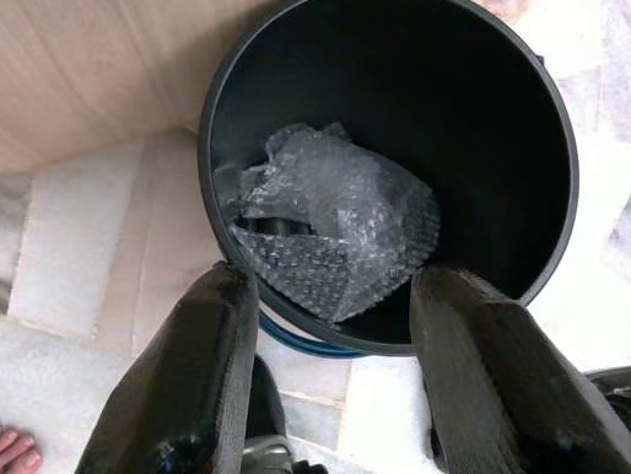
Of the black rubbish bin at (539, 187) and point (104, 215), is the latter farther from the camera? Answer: Yes
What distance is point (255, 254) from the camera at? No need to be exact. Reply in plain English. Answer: The range from the camera to point (255, 254) is 394 millimetres.
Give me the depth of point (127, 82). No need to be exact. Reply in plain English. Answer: The distance from the camera to point (127, 82) is 419 millimetres.
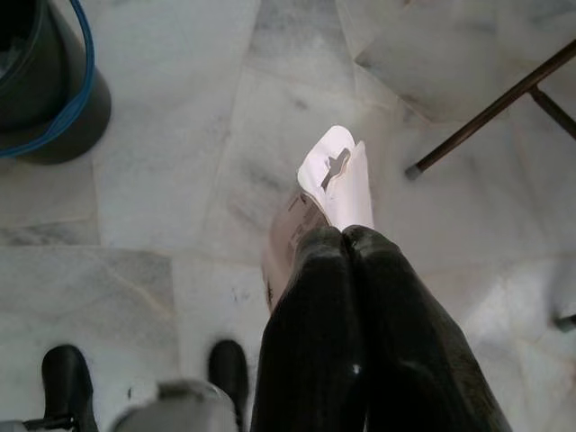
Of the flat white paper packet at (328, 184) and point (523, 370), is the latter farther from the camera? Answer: Yes
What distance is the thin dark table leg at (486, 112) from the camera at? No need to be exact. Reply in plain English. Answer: The range from the camera to the thin dark table leg at (486, 112) is 699 millimetres.
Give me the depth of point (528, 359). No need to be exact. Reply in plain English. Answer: The distance from the camera to point (528, 359) is 703 millimetres.
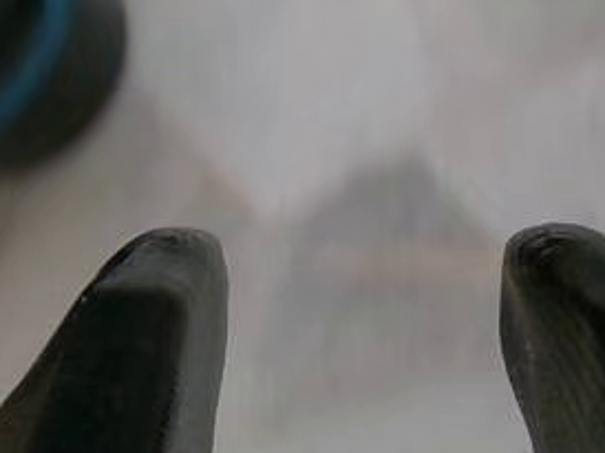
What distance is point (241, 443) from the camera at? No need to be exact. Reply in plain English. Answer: The range from the camera to point (241, 443) is 675 millimetres.
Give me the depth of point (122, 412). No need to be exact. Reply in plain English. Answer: The distance from the camera to point (122, 412) is 62 millimetres.
